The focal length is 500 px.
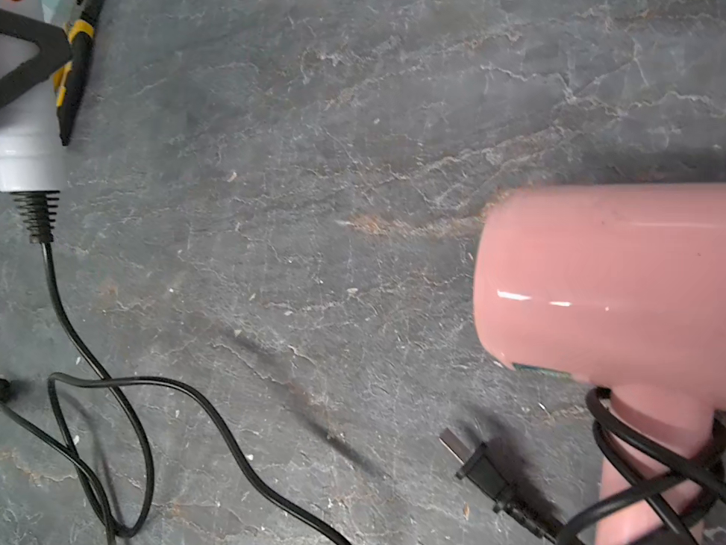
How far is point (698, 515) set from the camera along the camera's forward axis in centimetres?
15.6

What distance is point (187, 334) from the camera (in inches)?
14.16

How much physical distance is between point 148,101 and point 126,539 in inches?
13.09

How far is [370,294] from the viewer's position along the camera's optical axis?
294 millimetres

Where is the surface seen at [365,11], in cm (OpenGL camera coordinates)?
(0.3, 16.8, -36.0)

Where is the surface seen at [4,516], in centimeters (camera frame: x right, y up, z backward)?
(-28.5, -18.3, -40.6)

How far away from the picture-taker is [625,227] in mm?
178

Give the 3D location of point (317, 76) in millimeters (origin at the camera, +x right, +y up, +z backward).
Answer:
(-31, 128, -366)

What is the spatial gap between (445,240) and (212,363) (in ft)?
0.576

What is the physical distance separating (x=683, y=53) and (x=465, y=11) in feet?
0.422

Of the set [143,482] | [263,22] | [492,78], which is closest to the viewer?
[492,78]

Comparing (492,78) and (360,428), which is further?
(492,78)

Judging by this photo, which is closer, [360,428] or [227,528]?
[360,428]

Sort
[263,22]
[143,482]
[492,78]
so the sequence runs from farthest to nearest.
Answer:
[263,22], [143,482], [492,78]

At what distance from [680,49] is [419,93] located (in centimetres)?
14.1

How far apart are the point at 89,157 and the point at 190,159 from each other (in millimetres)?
140

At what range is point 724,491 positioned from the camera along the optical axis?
0.502 feet

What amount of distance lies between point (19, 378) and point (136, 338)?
147 mm

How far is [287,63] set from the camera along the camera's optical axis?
38.6 cm

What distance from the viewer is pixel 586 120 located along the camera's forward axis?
0.849 ft

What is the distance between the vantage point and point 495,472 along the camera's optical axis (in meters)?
0.216

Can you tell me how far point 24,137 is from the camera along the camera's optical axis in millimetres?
281

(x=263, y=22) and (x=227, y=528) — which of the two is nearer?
(x=227, y=528)
